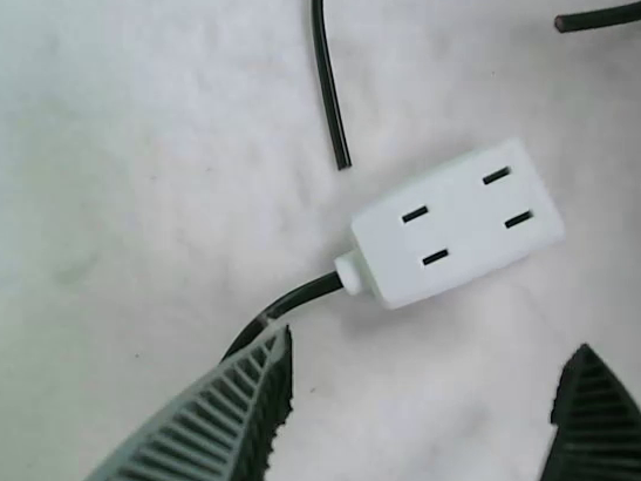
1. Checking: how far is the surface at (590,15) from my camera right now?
5.5 inches
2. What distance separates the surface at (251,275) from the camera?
6.1 inches
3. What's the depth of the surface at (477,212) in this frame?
5.1 inches
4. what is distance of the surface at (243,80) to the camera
6.3 inches
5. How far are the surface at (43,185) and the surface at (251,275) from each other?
2.9 inches
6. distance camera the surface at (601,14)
5.4 inches
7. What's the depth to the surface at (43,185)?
6.7 inches
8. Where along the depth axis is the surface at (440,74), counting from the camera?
5.9 inches
